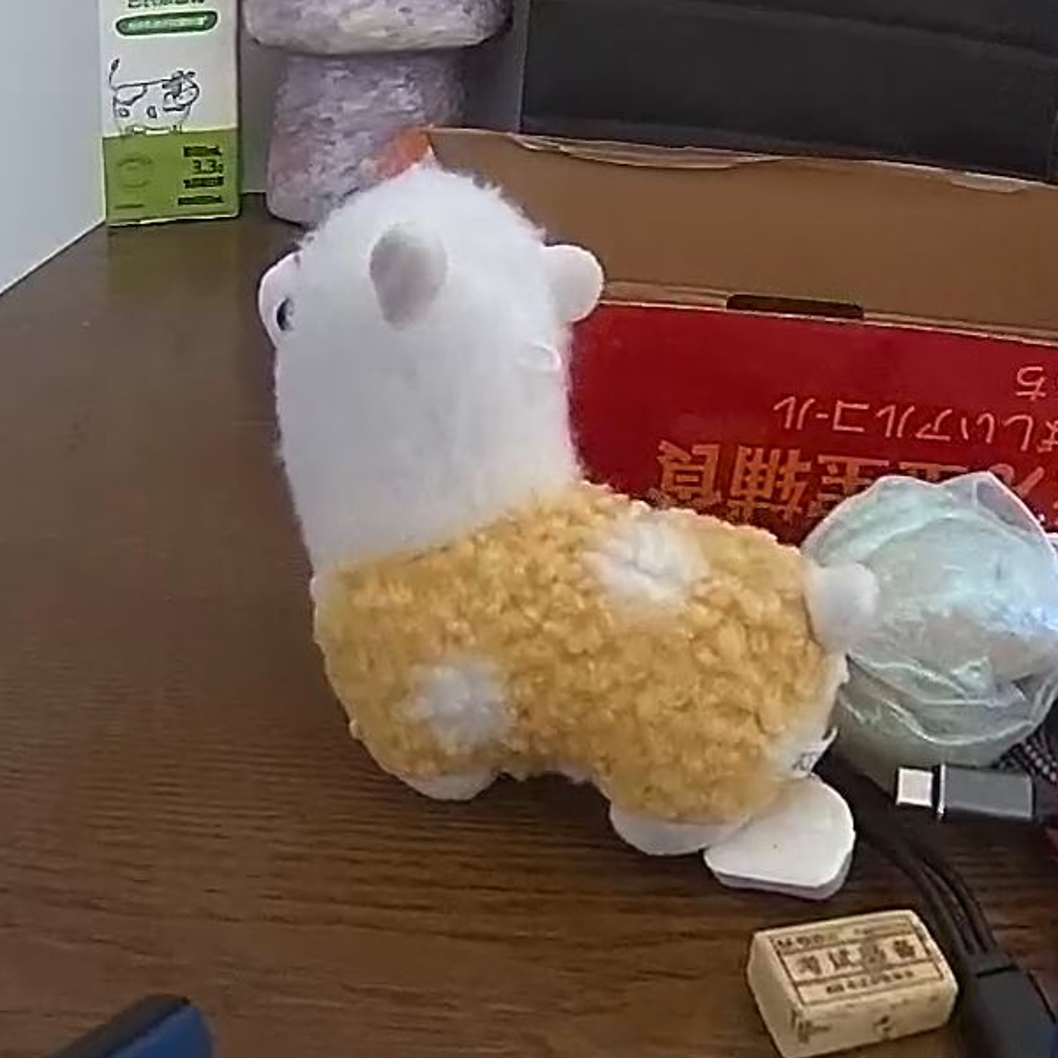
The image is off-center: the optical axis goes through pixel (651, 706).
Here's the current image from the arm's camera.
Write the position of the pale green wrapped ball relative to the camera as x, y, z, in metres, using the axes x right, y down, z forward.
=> [0.060, -0.011, 0.242]
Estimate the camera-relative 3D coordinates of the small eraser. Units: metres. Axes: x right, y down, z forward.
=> [0.036, 0.050, 0.215]
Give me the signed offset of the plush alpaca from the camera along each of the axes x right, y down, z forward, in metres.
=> [-0.016, -0.015, 0.229]
